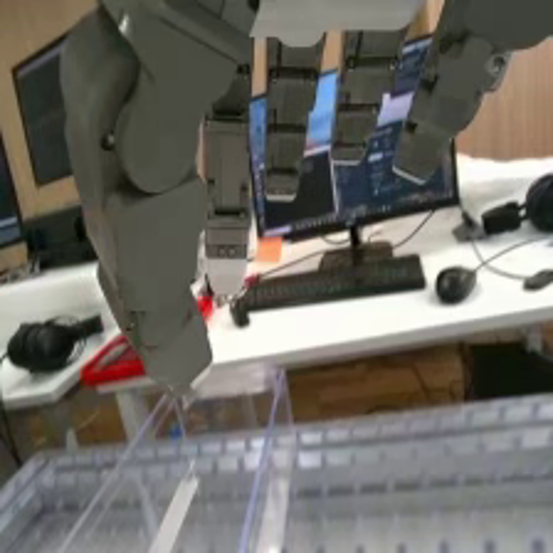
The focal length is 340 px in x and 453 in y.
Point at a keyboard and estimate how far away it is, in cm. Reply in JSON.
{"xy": [388, 275], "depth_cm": 76.3}
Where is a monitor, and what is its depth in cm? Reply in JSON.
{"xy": [332, 196], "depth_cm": 92.6}
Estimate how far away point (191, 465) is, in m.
0.31
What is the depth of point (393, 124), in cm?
86.3
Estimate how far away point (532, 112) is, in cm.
209.3
